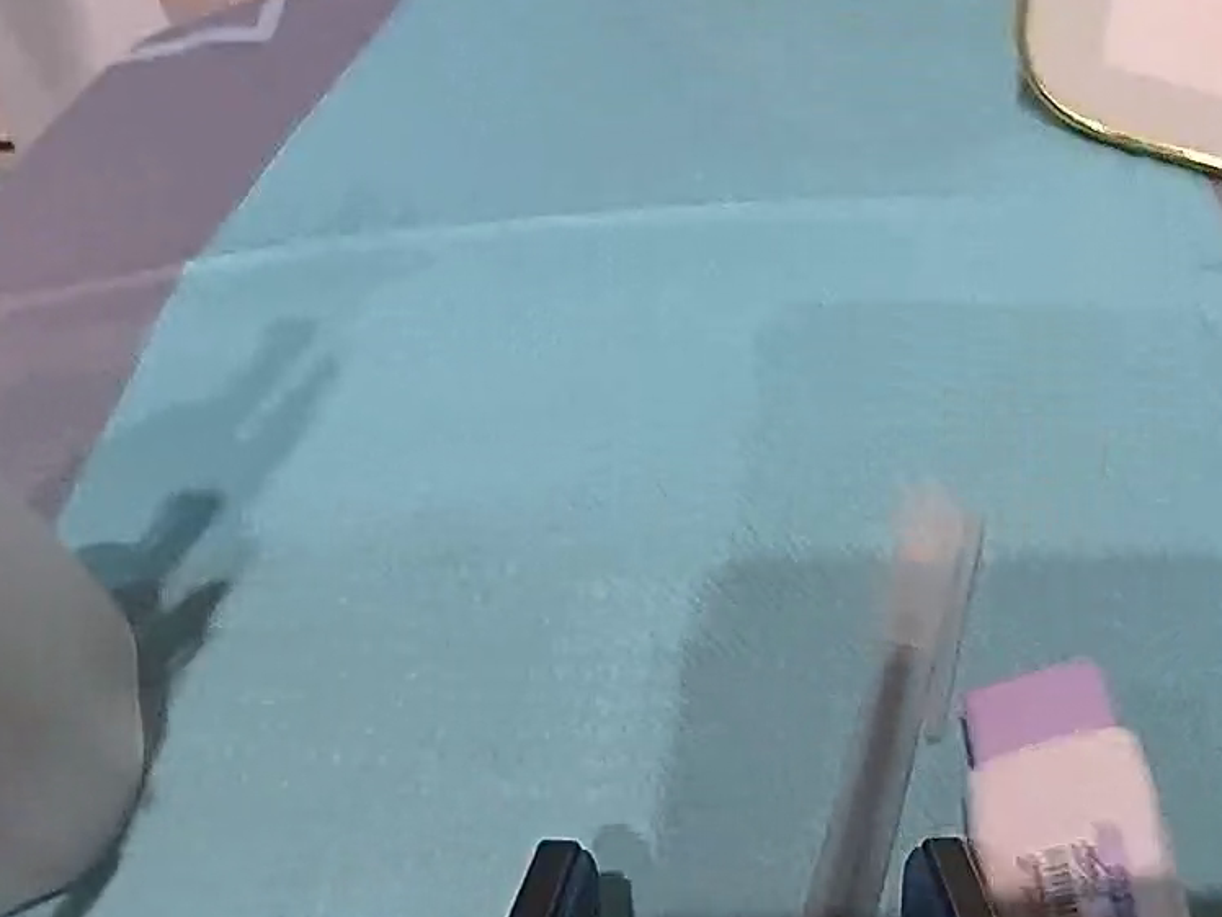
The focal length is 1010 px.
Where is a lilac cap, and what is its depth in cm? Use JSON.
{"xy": [1052, 703], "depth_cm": 13.0}
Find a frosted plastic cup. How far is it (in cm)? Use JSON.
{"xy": [0, 680], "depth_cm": 12.0}
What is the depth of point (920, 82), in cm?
22.9
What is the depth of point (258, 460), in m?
0.18
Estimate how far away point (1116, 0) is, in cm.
18.7
